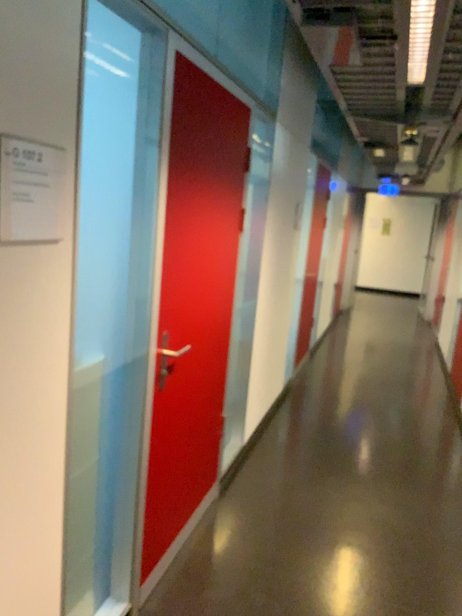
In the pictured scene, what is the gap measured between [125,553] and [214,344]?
1023 millimetres

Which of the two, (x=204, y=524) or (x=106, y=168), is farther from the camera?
(x=204, y=524)

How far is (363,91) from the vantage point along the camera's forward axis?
2826mm

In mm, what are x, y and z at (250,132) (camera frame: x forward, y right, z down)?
(2732, 106, -889)

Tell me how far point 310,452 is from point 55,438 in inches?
100

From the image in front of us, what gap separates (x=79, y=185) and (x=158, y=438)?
108 centimetres

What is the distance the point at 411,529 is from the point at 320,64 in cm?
239

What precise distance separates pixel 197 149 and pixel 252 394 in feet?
6.67

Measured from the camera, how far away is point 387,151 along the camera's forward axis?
4.55 meters

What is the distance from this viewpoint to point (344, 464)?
345 cm

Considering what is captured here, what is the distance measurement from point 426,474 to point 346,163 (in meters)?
2.93

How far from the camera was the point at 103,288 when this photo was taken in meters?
1.68

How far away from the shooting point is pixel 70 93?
122 centimetres

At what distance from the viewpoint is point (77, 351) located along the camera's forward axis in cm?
158

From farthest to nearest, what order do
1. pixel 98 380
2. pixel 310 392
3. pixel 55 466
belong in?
1. pixel 310 392
2. pixel 98 380
3. pixel 55 466

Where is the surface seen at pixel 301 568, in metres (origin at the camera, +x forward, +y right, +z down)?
(2.41, 0.33, 1.24)

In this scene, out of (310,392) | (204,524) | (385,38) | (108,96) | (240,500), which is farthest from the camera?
(310,392)

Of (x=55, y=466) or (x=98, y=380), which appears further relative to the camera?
(x=98, y=380)

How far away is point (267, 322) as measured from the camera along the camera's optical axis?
362cm

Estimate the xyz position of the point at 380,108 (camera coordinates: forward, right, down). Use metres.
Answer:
(3.21, 0.93, -1.19)

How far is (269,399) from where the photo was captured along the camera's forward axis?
13.8 ft

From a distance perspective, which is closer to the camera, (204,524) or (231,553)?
(231,553)

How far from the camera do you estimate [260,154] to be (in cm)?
293
